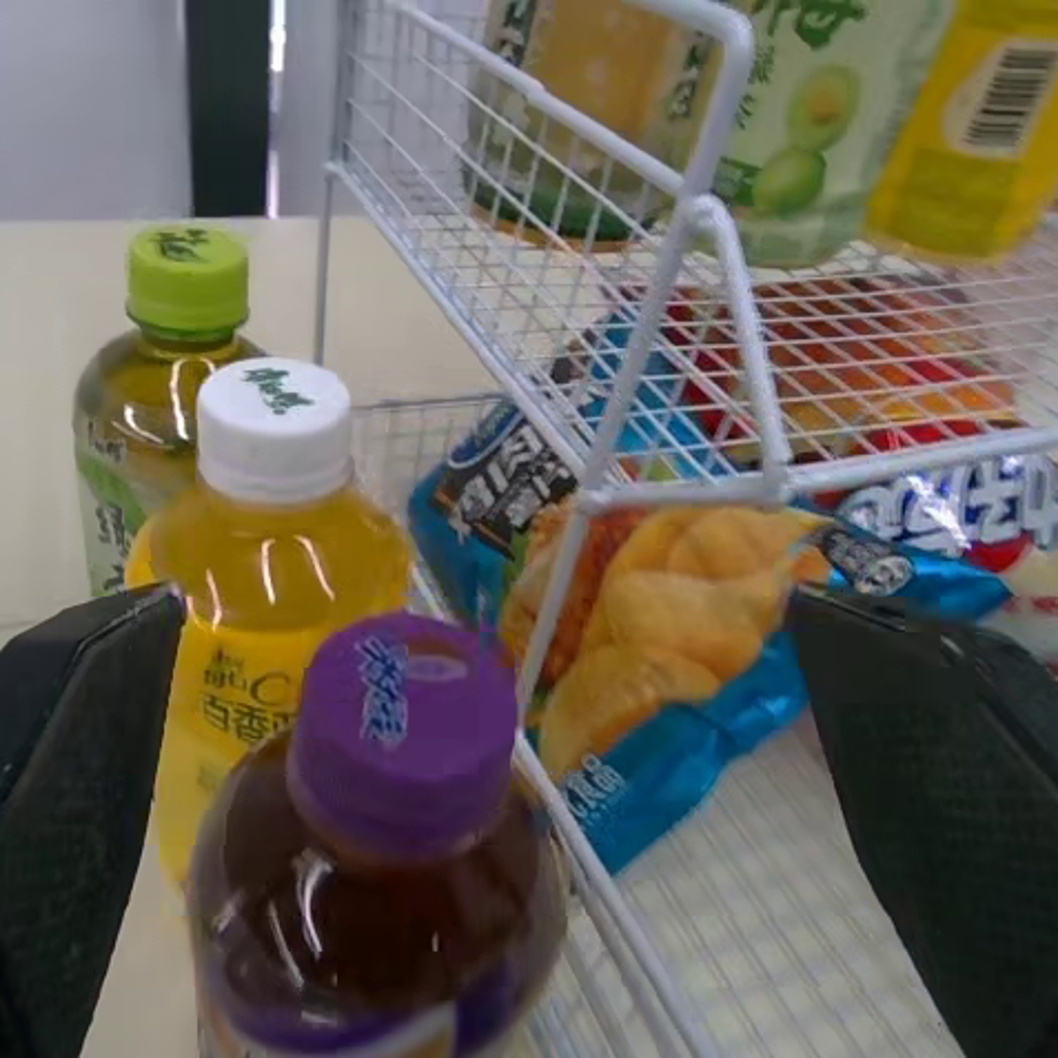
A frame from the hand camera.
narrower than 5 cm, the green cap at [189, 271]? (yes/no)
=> Yes
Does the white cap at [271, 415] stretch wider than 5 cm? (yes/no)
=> No
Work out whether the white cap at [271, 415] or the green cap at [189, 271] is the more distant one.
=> The green cap
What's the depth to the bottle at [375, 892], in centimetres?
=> 12.0 cm
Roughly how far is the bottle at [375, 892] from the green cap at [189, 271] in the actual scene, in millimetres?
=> 152 mm
